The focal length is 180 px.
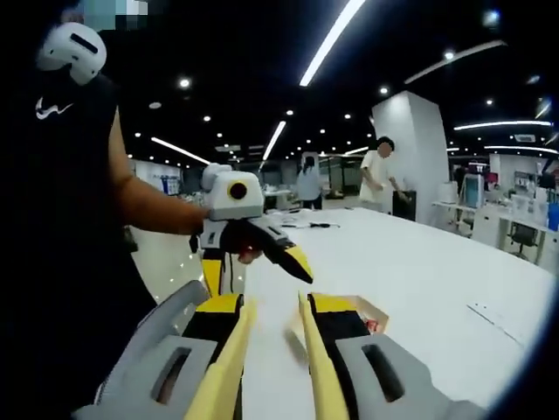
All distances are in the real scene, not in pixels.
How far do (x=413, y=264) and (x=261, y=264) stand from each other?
611 millimetres

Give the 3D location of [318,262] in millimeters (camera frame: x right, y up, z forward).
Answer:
(166, -194, 700)

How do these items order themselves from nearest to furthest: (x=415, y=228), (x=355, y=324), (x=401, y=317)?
(x=355, y=324), (x=401, y=317), (x=415, y=228)

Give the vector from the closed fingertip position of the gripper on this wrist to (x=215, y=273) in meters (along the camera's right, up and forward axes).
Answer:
(-0.092, -0.024, 0.101)

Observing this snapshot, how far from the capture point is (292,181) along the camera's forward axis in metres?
5.957

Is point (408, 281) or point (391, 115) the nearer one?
point (408, 281)

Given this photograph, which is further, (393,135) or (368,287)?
(393,135)

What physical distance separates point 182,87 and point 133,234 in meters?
3.546

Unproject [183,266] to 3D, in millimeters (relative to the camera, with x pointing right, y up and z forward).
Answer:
(-1488, -846, 2634)

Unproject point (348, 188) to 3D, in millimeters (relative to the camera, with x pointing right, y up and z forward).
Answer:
(2322, 808, 5562)

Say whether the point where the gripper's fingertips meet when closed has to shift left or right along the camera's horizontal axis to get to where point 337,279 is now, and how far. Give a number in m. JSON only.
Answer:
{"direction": "right", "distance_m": 0.190}

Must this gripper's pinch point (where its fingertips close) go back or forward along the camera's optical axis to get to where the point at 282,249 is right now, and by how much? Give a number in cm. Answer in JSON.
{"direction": "forward", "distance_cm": 12.4}

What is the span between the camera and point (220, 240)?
0.252 meters

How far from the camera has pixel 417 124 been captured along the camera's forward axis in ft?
6.422

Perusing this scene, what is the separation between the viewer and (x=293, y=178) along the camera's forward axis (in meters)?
5.958

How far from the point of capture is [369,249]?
76.1 centimetres

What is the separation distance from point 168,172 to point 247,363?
6744mm

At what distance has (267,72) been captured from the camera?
2.173 meters

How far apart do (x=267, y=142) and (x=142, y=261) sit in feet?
15.653

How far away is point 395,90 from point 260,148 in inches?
172.62

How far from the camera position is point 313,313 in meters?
0.080

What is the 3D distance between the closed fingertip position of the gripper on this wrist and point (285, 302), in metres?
0.390

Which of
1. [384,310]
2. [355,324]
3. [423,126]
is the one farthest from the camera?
[423,126]

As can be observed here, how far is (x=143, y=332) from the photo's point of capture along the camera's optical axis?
0.168 meters

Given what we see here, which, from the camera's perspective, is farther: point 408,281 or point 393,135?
point 393,135

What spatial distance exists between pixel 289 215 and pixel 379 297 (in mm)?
1215

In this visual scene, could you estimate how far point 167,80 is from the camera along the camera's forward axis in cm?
188.7
